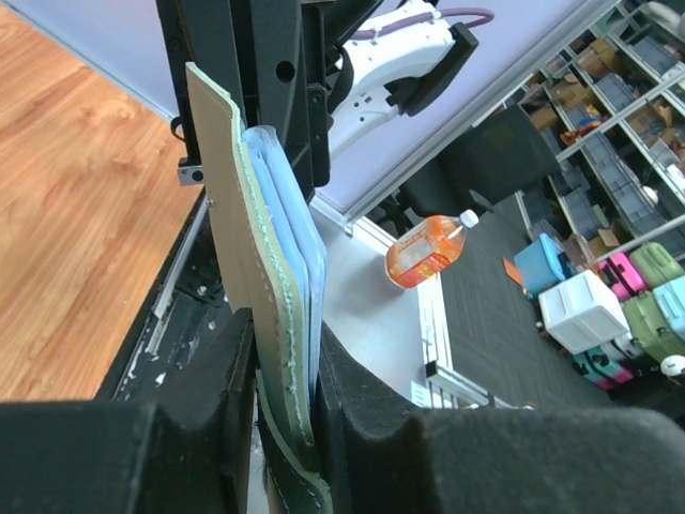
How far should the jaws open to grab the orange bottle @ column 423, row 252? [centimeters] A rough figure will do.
About 9 centimeters.
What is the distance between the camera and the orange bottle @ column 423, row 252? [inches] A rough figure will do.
About 35 inches.
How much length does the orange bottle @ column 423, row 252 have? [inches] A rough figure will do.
About 8 inches.
